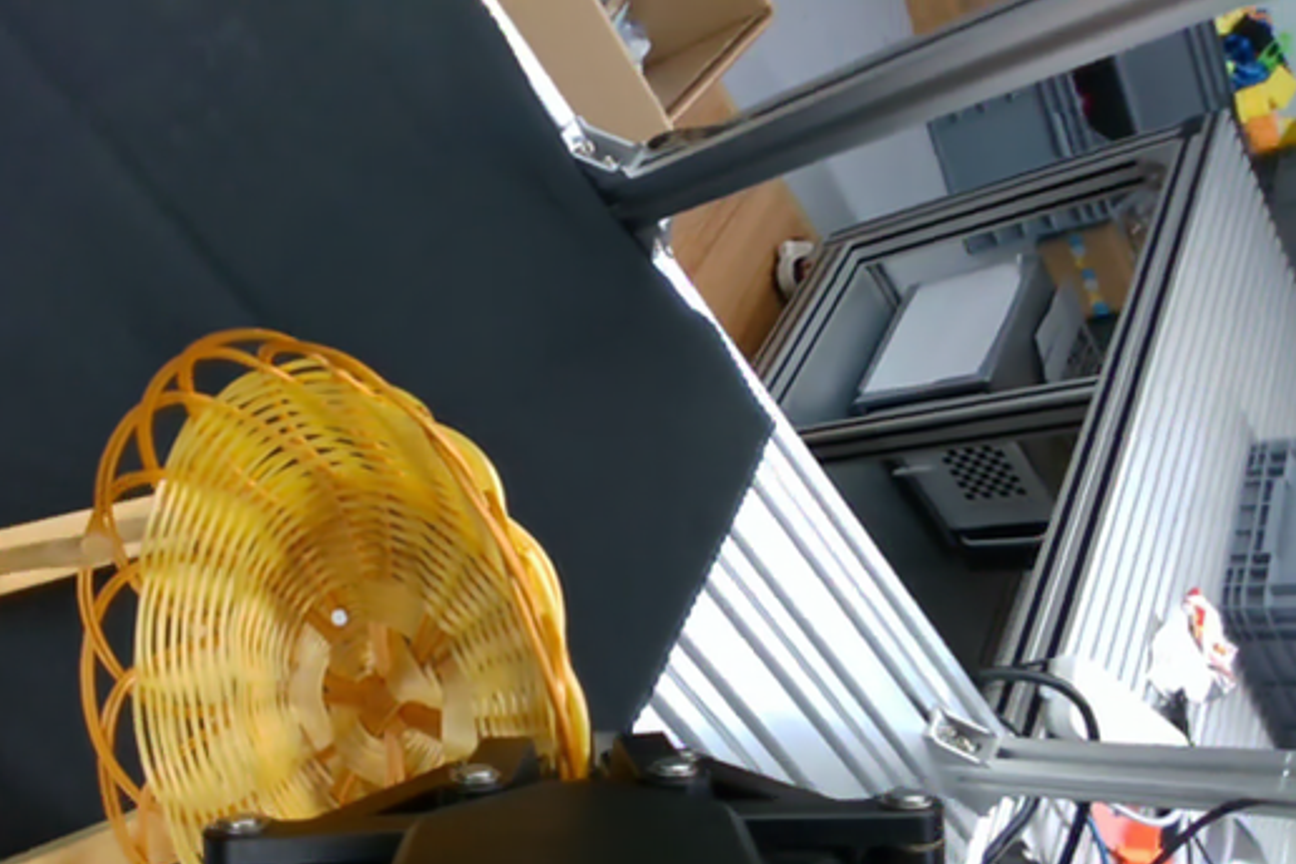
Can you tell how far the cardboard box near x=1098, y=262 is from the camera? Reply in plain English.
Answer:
Around 117.3 inches.
